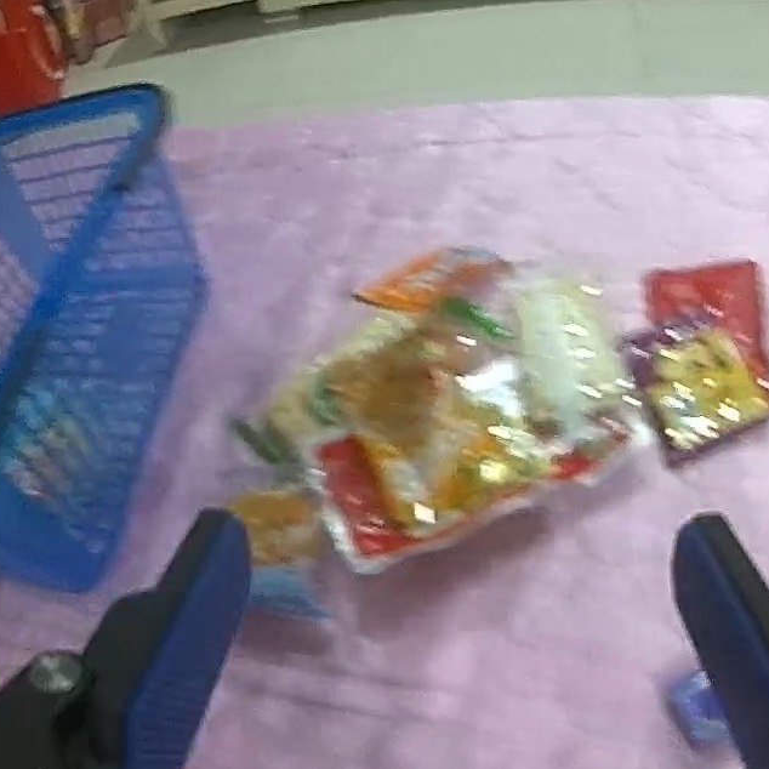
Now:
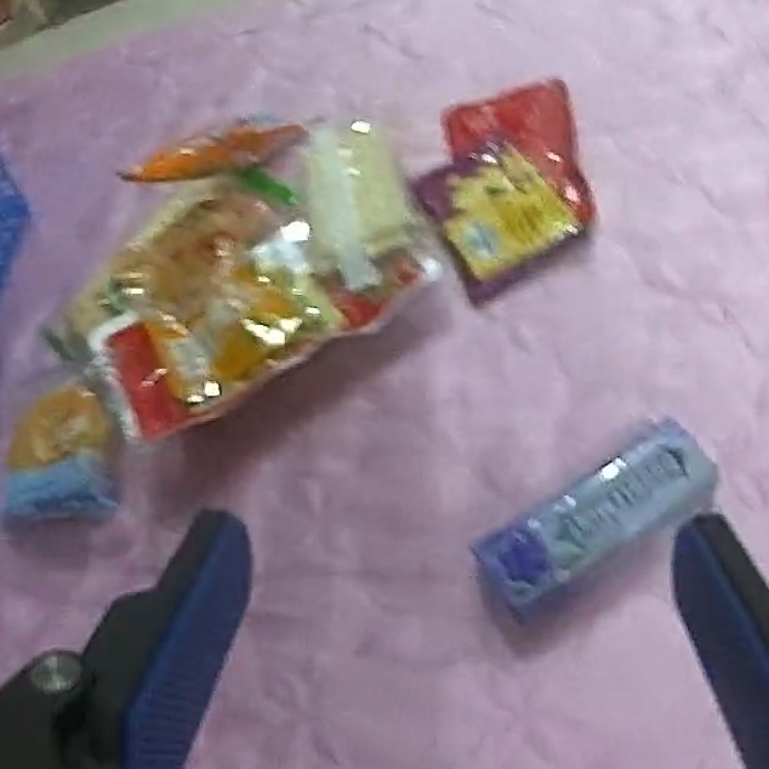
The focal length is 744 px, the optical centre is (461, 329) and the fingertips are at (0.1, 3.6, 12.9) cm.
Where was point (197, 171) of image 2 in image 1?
[426, 303]
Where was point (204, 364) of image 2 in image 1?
[419, 490]
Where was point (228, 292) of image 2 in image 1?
[447, 425]
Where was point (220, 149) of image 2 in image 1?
[447, 283]
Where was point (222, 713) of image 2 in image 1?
out of view
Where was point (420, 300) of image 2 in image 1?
[628, 459]
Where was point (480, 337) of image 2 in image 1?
[676, 499]
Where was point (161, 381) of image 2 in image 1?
[377, 501]
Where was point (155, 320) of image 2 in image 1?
[369, 438]
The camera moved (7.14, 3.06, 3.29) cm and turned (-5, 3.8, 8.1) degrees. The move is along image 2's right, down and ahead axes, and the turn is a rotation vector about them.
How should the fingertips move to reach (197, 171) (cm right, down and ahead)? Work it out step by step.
In image 1: (426, 303)
Lens distortion: too large to triangulate
Depth ≈ 30.3 cm
Right of the camera ≈ -11.5 cm
Down from the camera ≈ -6.8 cm
From the fingertips = (right, down, depth) - fingertips = (-11.5, -6.8, 30.3) - (0.1, 3.6, 12.9) = (-11.6, -10.4, 17.4) cm
If I closed now, would that point be between the fingertips? no
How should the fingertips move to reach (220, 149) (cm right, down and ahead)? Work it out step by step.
In image 1: (447, 283)
Lens distortion: too large to triangulate
Depth ≈ 31.5 cm
Right of the camera ≈ -10.8 cm
Down from the camera ≈ -8.1 cm
From the fingertips = (right, down, depth) - fingertips = (-10.8, -8.1, 31.5) - (0.1, 3.6, 12.9) = (-10.9, -11.7, 18.6) cm
If I closed now, would that point be between the fingertips? no
